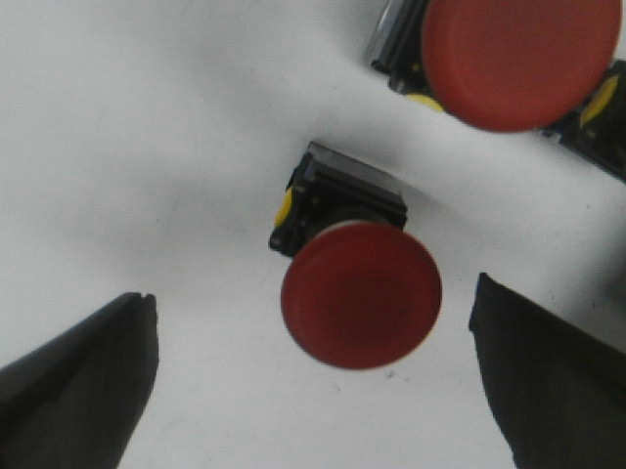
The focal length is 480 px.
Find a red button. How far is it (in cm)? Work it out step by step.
Pixel: (362, 287)
Endpoints: (282, 312), (439, 281)
Size in pixels = √((439 - 282)² + (312 - 281)²) = 160 px
Real size ≈ 3.8 cm
Distance = focal length · real size / size in pixels = 480 · 3.8 / 160 = 11.4 cm
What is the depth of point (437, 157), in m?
0.180
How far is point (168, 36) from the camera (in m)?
0.160
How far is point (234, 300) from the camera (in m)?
0.197
